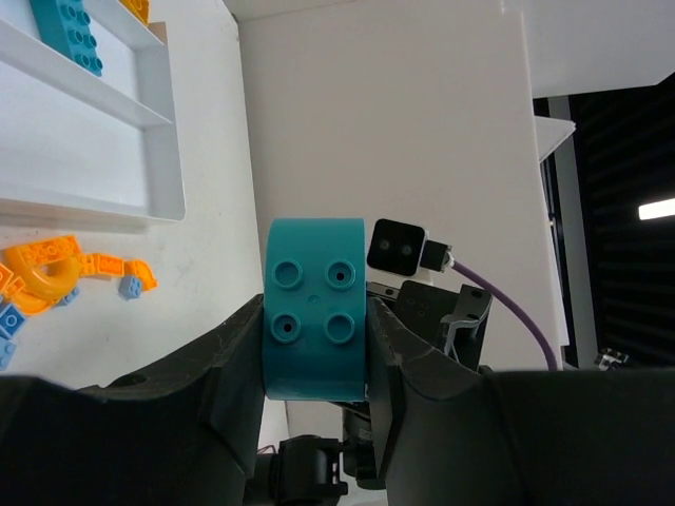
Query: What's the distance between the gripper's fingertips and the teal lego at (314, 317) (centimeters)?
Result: 2.3
